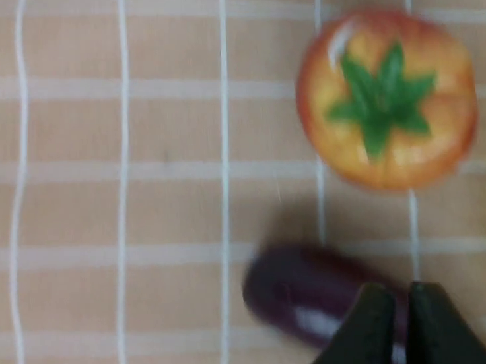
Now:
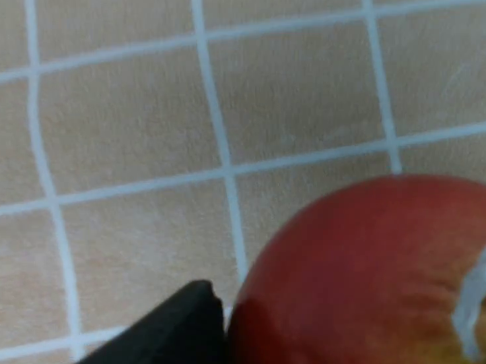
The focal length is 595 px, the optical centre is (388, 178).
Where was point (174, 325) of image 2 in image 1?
on the gripper
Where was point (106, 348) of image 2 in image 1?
on the gripper
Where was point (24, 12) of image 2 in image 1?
out of view
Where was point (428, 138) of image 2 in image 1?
hidden
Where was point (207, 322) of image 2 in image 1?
on the gripper
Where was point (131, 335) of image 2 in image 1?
on the gripper
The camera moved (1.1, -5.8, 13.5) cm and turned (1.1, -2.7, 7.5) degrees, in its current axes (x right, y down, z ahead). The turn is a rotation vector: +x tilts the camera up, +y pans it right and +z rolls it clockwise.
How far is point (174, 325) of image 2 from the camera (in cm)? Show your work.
In image 1: it moves with the camera, so can't triangulate
Depth ≈ 9.6 cm
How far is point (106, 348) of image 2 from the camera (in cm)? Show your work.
In image 1: it moves with the camera, so can't triangulate
Depth ≈ 8.9 cm
